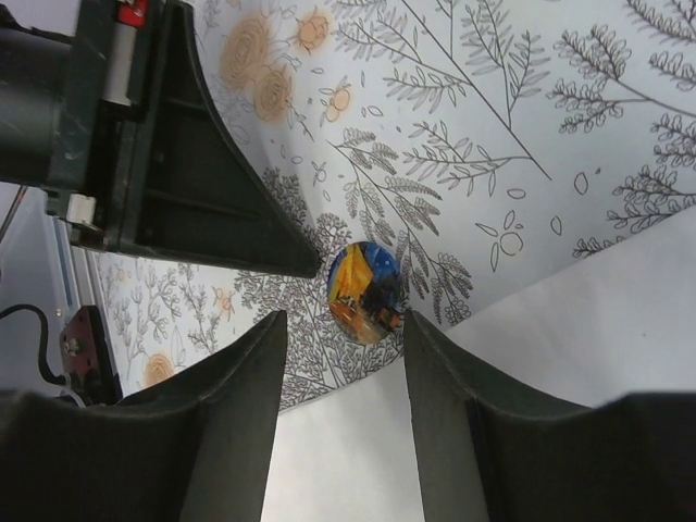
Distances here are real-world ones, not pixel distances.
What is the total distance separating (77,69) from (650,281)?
0.191 meters

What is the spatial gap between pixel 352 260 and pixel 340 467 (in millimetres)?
92

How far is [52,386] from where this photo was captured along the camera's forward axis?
1.177ft

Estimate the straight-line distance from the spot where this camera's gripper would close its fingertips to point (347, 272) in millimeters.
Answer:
42

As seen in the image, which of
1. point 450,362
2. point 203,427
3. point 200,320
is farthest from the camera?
point 200,320

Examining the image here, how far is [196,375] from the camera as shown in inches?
3.46

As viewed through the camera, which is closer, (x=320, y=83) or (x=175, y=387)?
(x=175, y=387)

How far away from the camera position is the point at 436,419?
0.302ft

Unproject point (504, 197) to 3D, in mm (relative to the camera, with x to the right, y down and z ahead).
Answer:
(56, -25, 153)

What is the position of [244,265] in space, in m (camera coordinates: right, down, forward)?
(-0.044, 0.000, 0.182)

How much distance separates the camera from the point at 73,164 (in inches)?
5.47

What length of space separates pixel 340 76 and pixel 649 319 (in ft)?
0.527

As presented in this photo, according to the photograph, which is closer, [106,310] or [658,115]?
[658,115]

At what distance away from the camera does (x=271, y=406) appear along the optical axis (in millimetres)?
117

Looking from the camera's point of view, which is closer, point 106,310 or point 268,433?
point 268,433

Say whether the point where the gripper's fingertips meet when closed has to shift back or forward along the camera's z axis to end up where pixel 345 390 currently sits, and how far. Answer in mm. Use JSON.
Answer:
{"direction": "forward", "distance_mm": 40}

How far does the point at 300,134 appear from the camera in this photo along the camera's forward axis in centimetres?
21.8

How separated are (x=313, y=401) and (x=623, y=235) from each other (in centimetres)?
14.3

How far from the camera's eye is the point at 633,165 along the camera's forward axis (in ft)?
0.424

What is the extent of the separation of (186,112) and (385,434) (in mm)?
153

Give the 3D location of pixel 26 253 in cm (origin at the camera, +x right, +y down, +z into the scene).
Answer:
(-36.7, -1.4, 48.2)

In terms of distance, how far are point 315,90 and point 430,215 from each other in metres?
0.093

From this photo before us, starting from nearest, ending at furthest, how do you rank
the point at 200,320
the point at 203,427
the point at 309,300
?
1. the point at 203,427
2. the point at 309,300
3. the point at 200,320

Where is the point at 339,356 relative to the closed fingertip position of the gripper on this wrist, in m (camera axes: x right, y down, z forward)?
(-0.003, 0.022, 0.046)

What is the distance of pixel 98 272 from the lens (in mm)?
361

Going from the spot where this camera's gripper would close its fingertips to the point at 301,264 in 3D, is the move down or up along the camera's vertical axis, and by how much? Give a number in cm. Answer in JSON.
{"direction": "up", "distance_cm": 2.0}

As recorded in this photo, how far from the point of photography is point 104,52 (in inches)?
5.62
